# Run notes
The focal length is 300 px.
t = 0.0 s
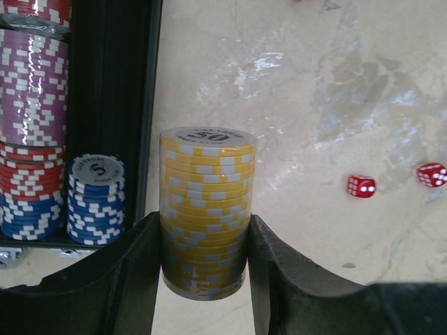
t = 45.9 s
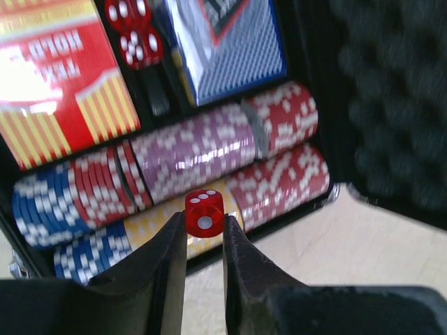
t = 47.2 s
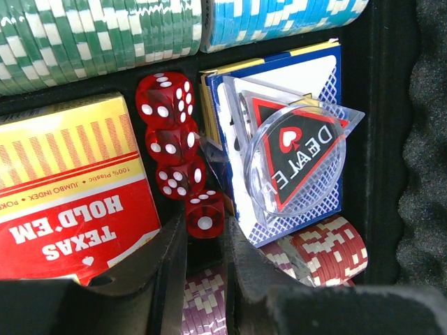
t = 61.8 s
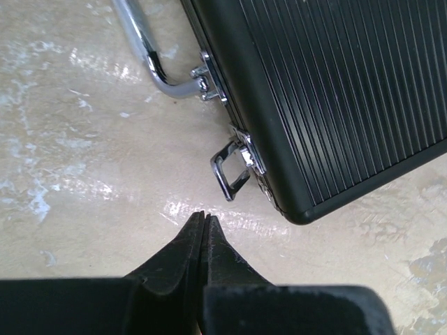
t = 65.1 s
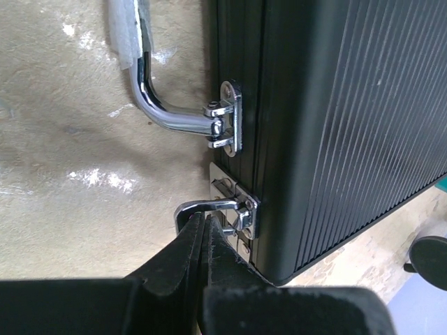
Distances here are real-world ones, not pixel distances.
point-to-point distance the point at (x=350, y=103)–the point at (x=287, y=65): 35 mm
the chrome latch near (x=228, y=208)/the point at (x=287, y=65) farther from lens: the chrome latch near (x=228, y=208)
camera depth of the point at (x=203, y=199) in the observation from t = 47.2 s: 136 mm
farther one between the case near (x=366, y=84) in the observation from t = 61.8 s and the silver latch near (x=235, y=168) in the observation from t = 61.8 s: the silver latch
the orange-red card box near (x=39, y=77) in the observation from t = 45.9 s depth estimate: 145 mm
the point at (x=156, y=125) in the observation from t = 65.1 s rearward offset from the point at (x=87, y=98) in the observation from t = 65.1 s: 24 mm
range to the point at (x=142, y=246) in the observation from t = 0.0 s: 103 mm
